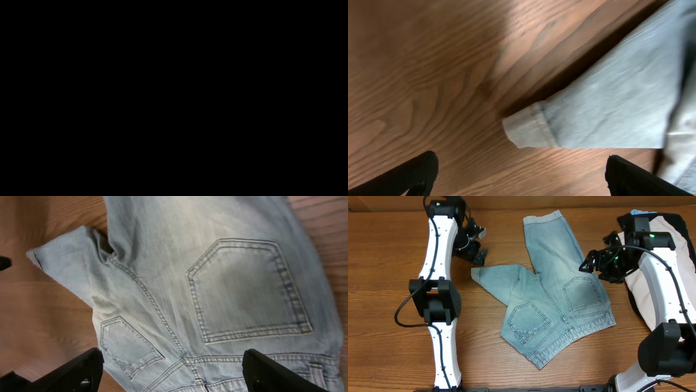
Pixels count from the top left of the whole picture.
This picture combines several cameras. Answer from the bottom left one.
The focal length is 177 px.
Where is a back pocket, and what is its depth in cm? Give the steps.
Pixel: (247, 291)
Opposite edges: (234, 238), (257, 337)
Size in the image = √((257 - 234)² + (337 - 238)²) = 102 px
Actual size ≈ 13.2 cm
Distance = focal length · actual size / size in the image = 177 · 13.2 / 102 = 22.9 cm
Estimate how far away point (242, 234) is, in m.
0.210
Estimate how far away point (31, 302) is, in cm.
53.0
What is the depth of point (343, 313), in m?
0.185
